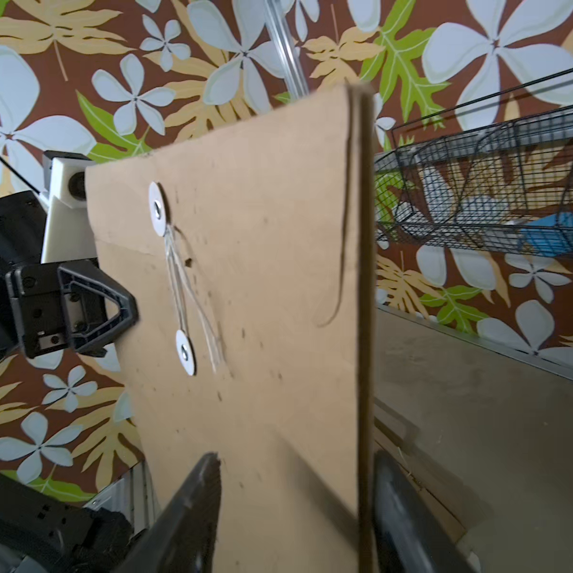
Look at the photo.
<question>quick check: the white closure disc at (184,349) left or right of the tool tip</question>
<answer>left</answer>
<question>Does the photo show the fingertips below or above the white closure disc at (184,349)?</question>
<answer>below</answer>
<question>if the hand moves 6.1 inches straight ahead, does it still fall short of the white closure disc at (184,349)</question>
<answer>no</answer>
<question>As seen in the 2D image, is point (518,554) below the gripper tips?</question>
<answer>yes</answer>
